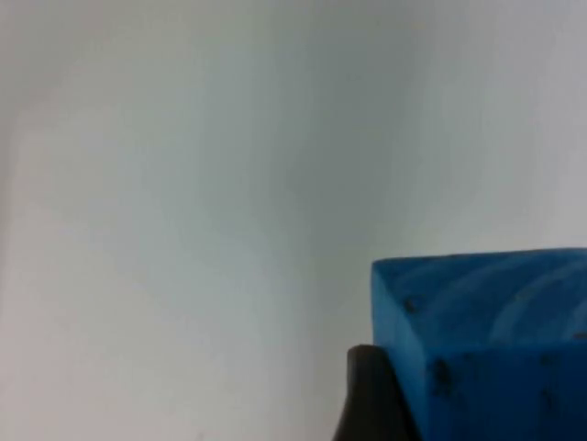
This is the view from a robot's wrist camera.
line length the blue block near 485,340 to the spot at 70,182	27 cm
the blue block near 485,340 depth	8 cm
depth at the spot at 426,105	31 cm
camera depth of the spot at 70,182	31 cm
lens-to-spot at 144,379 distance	31 cm
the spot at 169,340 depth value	31 cm
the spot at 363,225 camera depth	31 cm
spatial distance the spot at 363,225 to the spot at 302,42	11 cm
